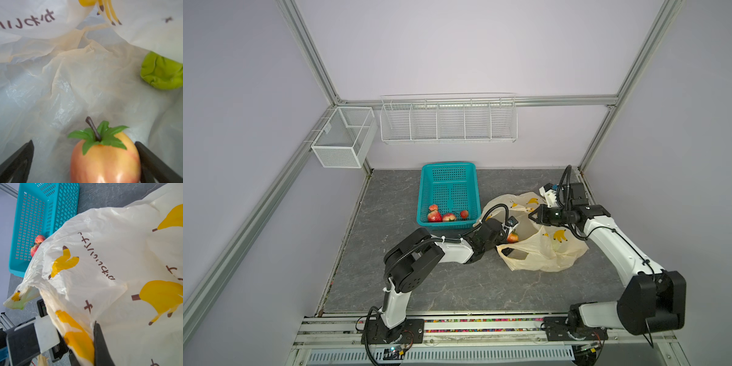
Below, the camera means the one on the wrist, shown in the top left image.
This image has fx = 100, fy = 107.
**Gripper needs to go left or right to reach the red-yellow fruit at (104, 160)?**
right

